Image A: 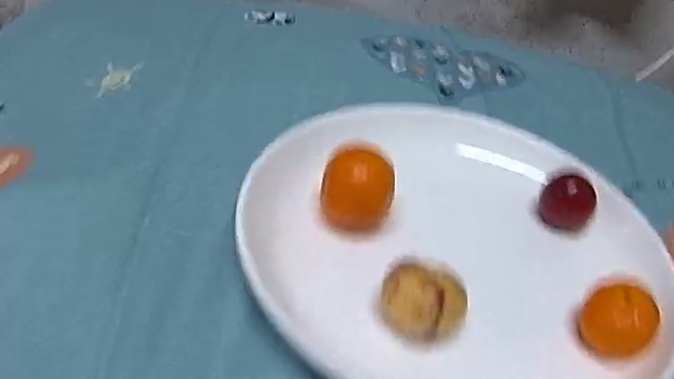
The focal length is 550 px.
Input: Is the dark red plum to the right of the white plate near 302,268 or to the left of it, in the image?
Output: right
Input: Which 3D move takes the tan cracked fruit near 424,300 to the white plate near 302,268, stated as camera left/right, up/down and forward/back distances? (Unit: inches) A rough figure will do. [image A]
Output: left by 2 inches; up by 1 inch; forward by 2 inches
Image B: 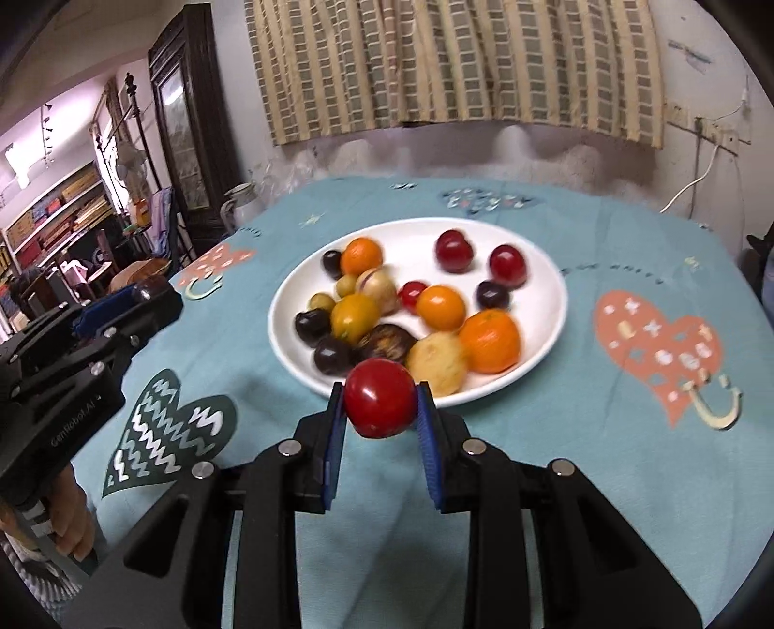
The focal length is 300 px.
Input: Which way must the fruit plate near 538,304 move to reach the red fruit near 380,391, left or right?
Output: left
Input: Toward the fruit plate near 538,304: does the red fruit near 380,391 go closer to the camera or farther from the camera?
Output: farther
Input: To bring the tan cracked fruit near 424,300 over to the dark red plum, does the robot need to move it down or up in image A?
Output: up
